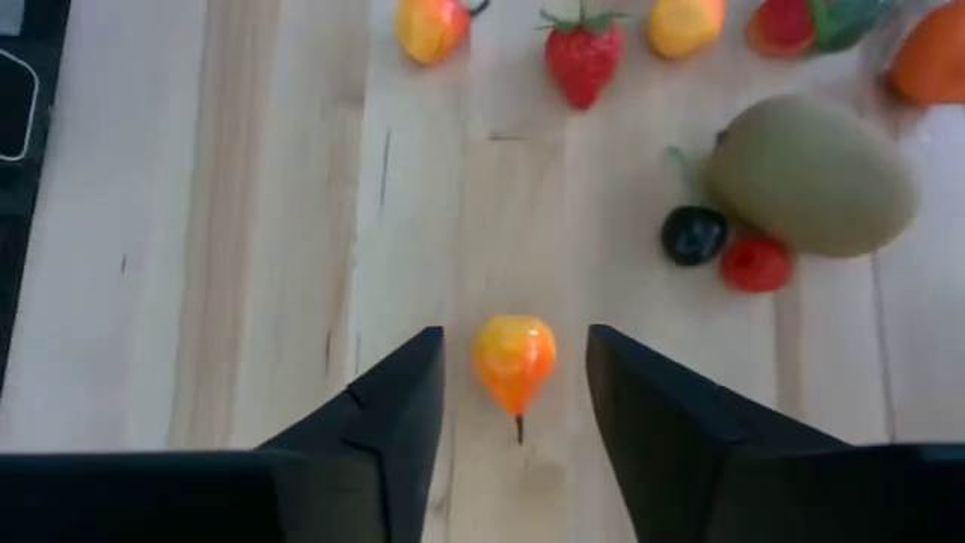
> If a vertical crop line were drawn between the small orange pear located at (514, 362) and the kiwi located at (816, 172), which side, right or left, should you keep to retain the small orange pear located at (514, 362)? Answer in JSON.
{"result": "left"}
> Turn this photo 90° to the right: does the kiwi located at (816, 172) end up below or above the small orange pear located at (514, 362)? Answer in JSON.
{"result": "below"}
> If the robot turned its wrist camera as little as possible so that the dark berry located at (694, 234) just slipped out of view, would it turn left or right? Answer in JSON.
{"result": "left"}
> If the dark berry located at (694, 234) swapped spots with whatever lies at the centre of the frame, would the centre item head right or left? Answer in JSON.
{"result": "right"}
